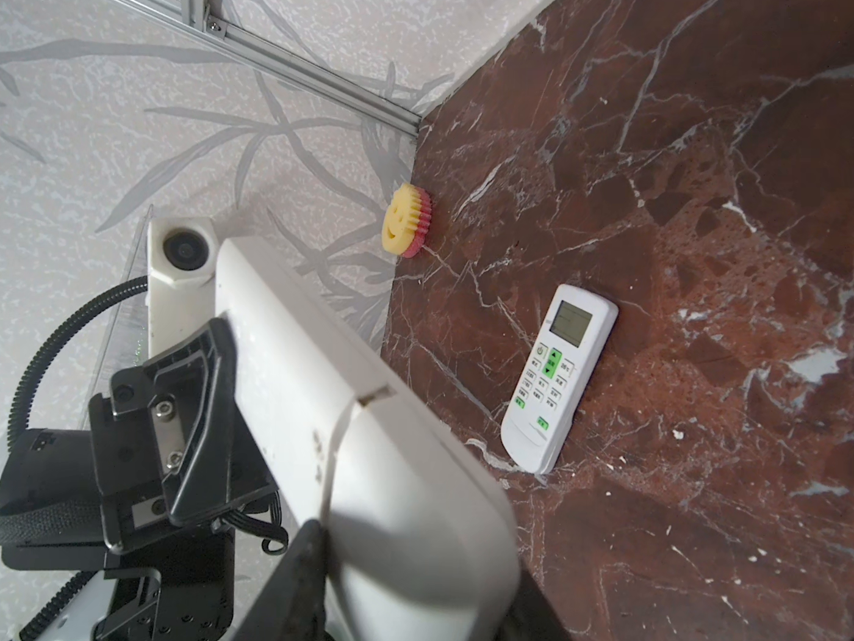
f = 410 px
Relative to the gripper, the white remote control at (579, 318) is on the right.
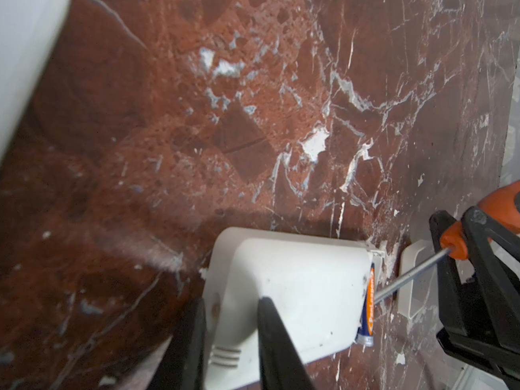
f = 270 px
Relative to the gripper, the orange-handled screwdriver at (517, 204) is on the right.
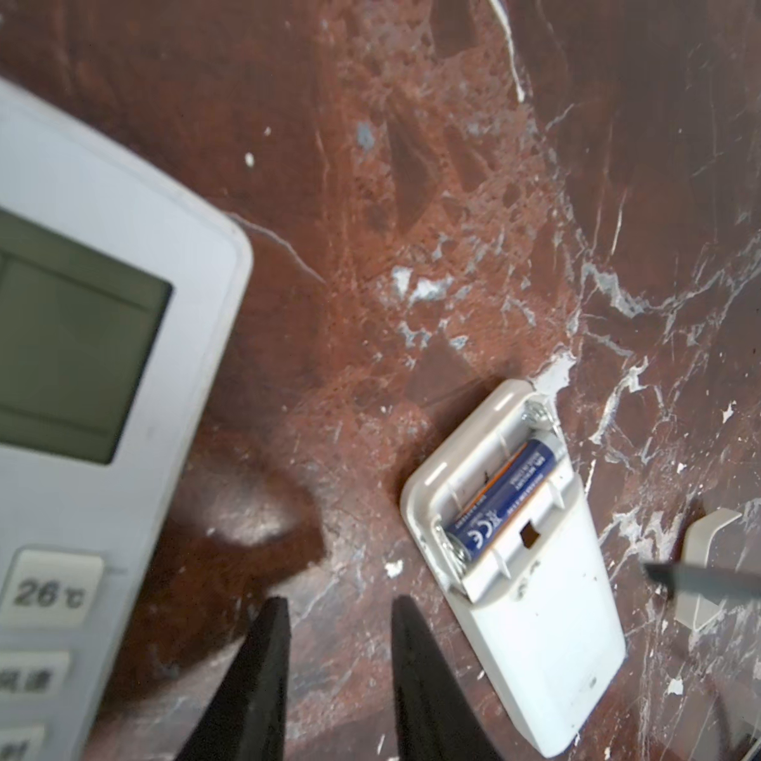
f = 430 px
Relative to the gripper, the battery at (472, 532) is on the right.
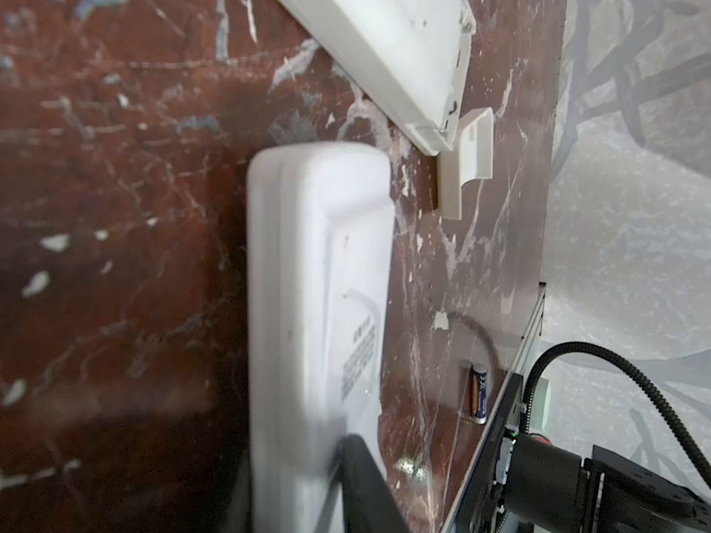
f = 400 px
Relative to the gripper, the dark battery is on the right.
